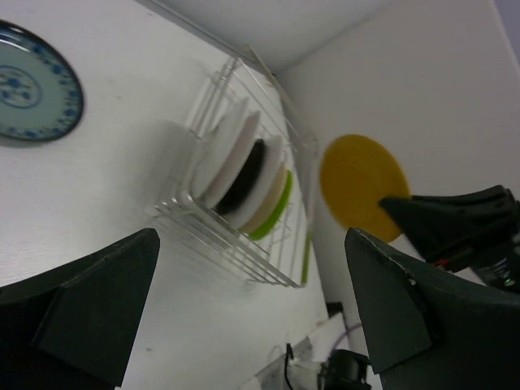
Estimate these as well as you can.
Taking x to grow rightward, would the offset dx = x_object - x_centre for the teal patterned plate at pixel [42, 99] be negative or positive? negative
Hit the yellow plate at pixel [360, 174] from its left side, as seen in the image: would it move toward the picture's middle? no
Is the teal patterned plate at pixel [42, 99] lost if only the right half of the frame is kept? yes
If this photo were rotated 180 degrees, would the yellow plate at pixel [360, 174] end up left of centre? yes
